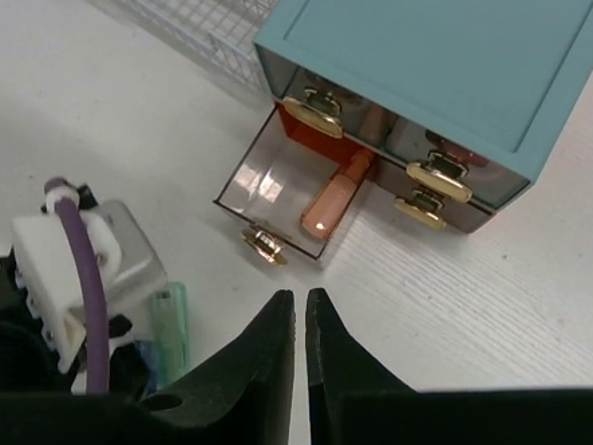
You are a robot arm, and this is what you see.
### How far away from the viewer does the point at <76, 7> sit, in centimetres?
46.9 cm

### How far away from the viewer does the point at <331, 44> sit, in centimetres?
27.7 cm

### How far away from the viewer does the point at <174, 362> sit, in centimetres?
39.3 cm

### How far away from the viewer does the point at <383, 319> sit, in centimetres?
38.7 cm

### How far away from the viewer does the point at <180, 270> sit, in centimetres?
41.1 cm

### How far away from the viewer does the point at <549, 274> sit, in centimetres?
38.1 cm

### what depth is the point at <576, 117> at
Report lengths in centimetres.
40.5 cm

